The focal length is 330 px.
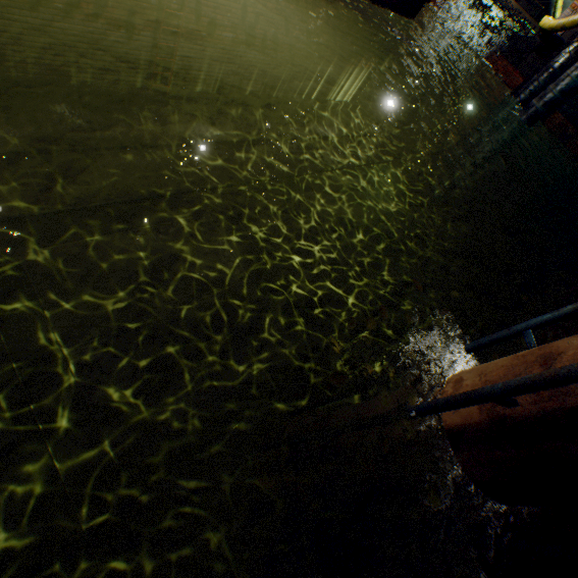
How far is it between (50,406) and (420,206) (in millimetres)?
13679

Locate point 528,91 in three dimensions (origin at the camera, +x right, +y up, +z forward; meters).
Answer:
(8.84, 7.31, 12.02)

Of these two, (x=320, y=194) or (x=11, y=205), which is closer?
(x=11, y=205)

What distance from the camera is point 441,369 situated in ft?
27.3

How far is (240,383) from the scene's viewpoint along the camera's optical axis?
625 cm

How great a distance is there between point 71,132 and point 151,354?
4.80m

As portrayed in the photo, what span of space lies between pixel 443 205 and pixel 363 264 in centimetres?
676

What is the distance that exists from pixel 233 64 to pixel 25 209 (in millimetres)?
5977

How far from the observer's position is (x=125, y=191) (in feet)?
22.3

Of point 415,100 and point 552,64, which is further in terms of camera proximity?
point 415,100

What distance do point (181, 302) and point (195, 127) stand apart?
4737 millimetres

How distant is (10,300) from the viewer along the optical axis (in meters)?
5.02

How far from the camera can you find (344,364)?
7.45 m

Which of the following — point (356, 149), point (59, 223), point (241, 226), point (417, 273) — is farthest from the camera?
point (356, 149)

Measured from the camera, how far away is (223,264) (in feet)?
24.5

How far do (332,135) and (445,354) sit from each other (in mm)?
10494

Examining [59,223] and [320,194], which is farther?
[320,194]

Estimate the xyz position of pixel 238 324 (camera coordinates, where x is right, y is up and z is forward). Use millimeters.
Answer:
(-1086, -753, 6952)

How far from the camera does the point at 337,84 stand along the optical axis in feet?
36.9

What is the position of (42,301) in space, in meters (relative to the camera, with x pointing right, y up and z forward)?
(-4.05, -0.20, 5.28)

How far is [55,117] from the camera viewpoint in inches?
247

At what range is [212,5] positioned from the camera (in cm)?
664

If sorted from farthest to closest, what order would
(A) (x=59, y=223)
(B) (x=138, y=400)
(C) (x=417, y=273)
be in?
(C) (x=417, y=273) > (A) (x=59, y=223) > (B) (x=138, y=400)
